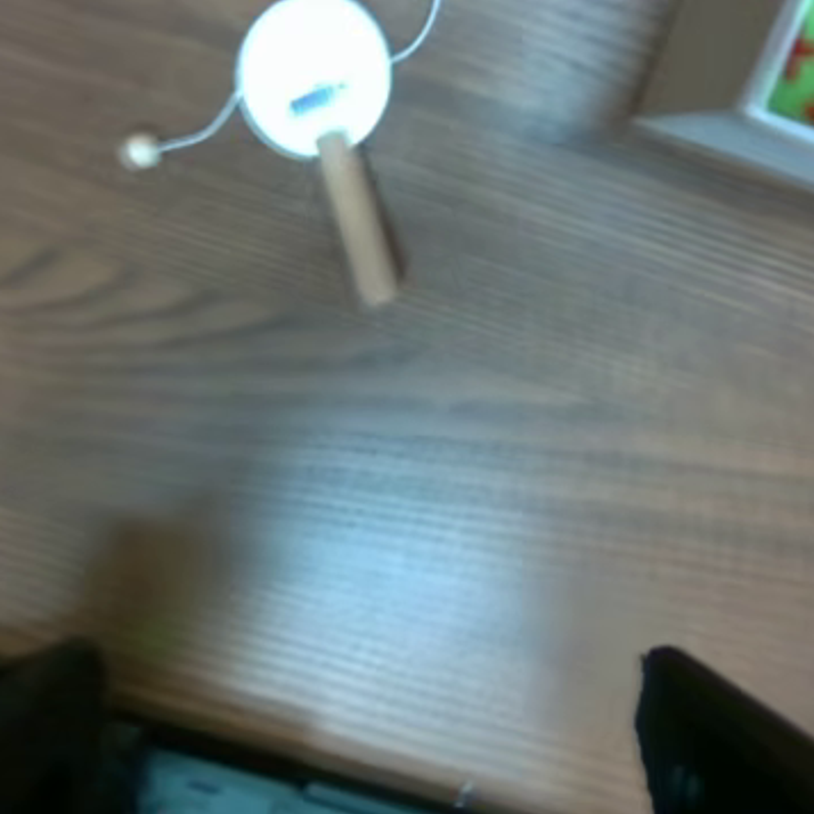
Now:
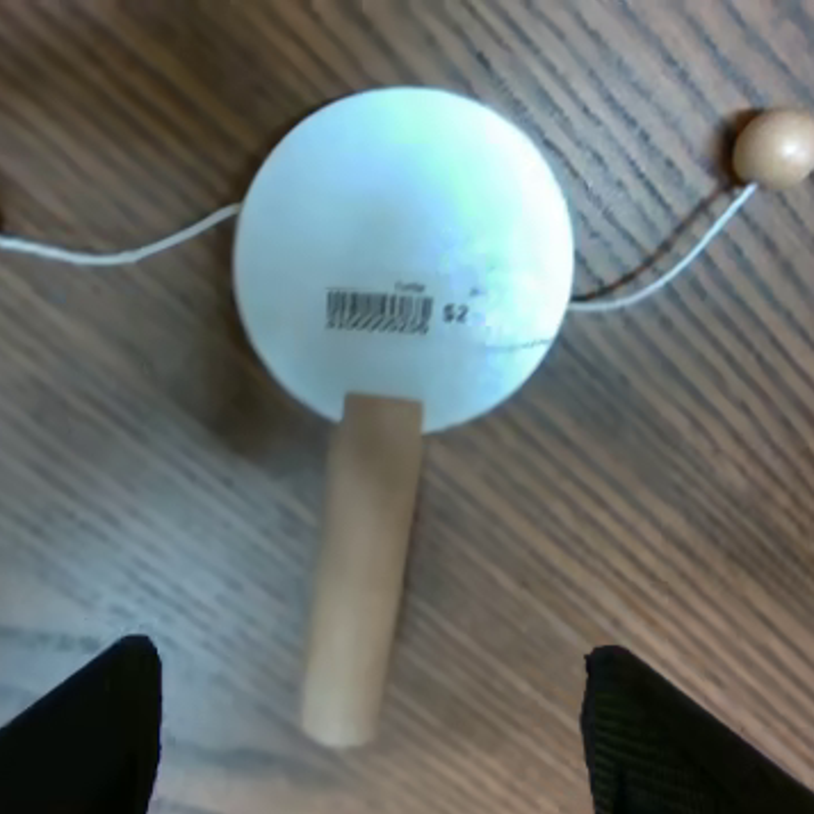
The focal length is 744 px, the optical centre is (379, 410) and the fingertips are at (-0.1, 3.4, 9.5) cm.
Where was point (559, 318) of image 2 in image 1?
[389, 67]
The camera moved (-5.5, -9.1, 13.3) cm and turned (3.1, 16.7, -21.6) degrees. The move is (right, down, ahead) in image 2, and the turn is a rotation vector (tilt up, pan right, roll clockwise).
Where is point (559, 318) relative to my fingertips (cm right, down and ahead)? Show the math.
In image 1: (389, 67)
Lens distortion: small
Without the rotation = (389, 67) rotated by (-3.1, -16.7, 21.6) degrees = (294, 97)
Disparity in x = 294 − 559 = -265 px
Pixels from centre = 294 − 379 = -85 px
Depth = (focal length × move right − pixels from centre × move ahead) ÷ disparity = (744 × (-5.5) − (-85) × 13.3) ÷ (-265) = (-4092 − (-1130.5)) ÷ (-265) = -2961.5 ÷ (-265) = 11.2 cm
Right of the camera = (x − centre x) × depth ÷ focal length = (559 − 379) × 11.2 ÷ 744 = 2.7 cm
Down from the camera = (y − centre y) × depth ÷ focal length = (318 − 410) × 11.2 ÷ 744 = -1.4 cm
From the fingertips = (right, down, depth) − fingertips = (2.7, -1.4, 11.2) − (-0.1, 3.4, 9.5) = (2.8, -4.8, 1.7) cm
Between the fingers? no
